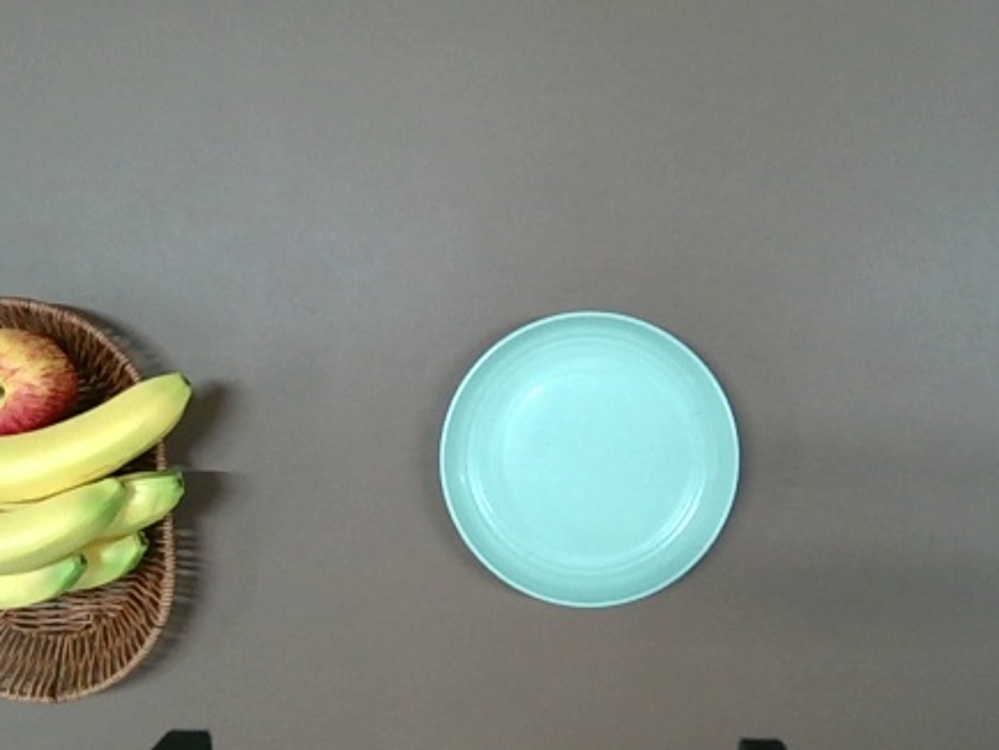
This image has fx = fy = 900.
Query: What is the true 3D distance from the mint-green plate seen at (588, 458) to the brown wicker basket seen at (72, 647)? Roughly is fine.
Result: 39 centimetres
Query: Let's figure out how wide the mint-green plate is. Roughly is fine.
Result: 20 centimetres
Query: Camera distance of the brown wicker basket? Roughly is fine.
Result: 64 centimetres
